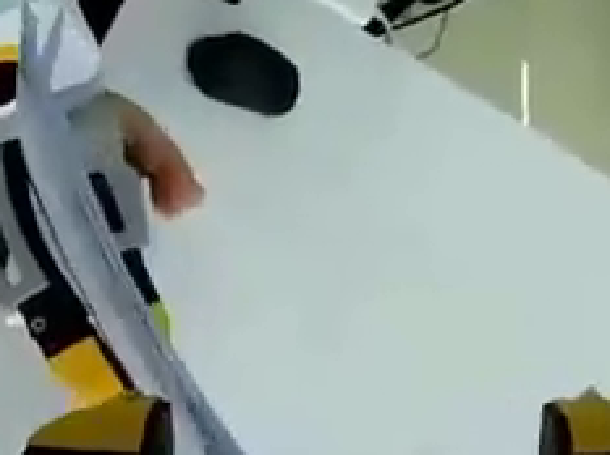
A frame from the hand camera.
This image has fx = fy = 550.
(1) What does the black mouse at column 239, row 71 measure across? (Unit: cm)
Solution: 6.0
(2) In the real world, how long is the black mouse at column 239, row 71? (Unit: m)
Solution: 0.104
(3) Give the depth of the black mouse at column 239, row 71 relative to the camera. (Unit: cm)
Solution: 45.8
